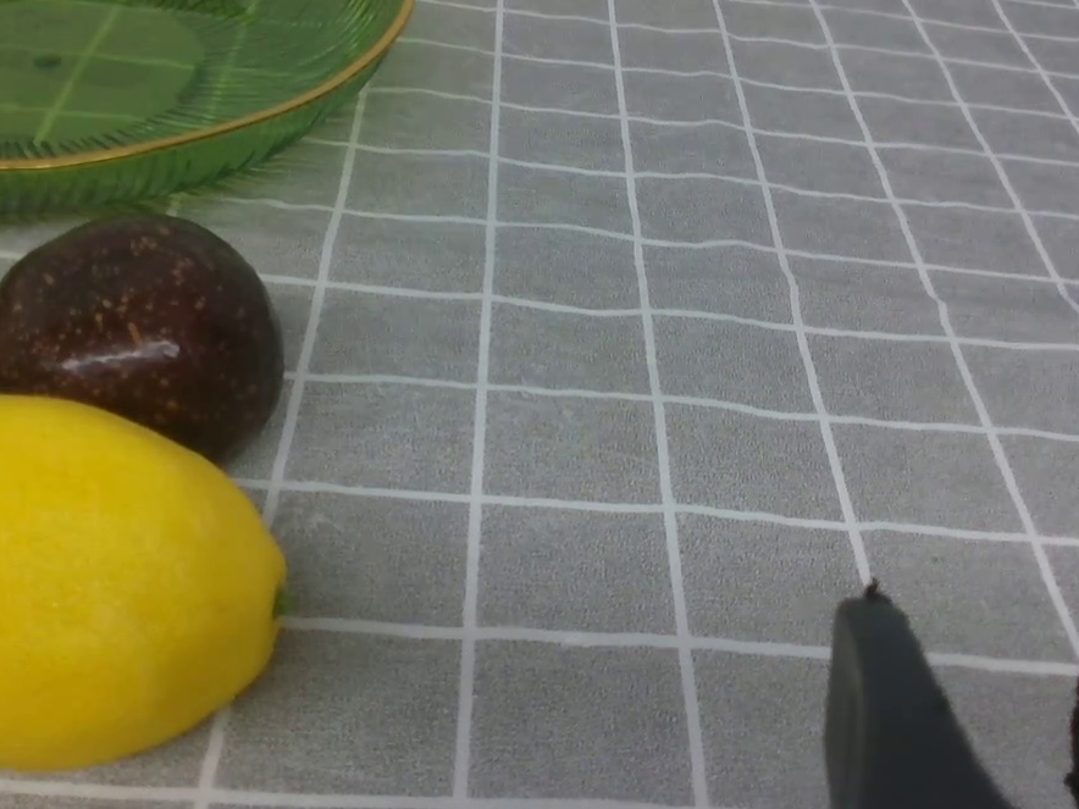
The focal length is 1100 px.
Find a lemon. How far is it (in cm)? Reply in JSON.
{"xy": [17, 576], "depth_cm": 18.2}
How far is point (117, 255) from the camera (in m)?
0.243
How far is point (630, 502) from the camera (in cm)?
28.0
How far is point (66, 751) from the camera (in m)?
0.193
